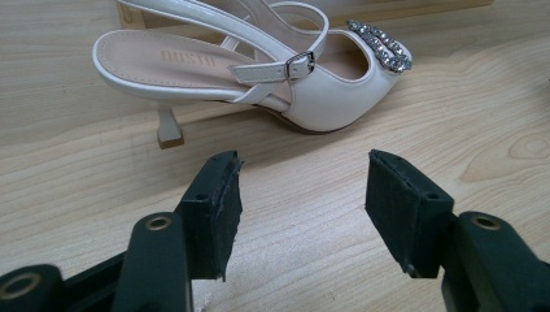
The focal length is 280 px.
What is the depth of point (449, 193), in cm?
19.0
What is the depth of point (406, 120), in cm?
22.8
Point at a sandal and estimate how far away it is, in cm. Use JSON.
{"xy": [318, 74], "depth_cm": 16.2}
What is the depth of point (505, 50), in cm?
31.2
